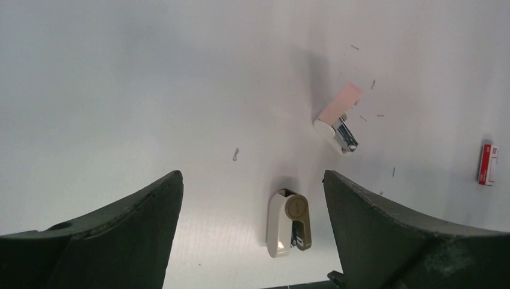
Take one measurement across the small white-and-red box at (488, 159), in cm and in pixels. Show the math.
Physical span ≈ 6.9 cm
Endpoints: (485, 185), (491, 144)
Span in the image = √((491 - 485)² + (185 - 144)²) = 41 px
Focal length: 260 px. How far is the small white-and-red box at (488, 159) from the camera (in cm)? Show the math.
Depth = focal length × physical span / span in the image = 260 × 6.9 / 41 = 43.8 cm
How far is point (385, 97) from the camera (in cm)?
33.0
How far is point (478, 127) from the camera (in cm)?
43.2
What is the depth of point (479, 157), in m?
0.44
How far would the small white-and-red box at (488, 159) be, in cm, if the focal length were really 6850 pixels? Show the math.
Depth = focal length × physical span / span in the image = 6850 × 6.9 / 41 = 1152.8 cm
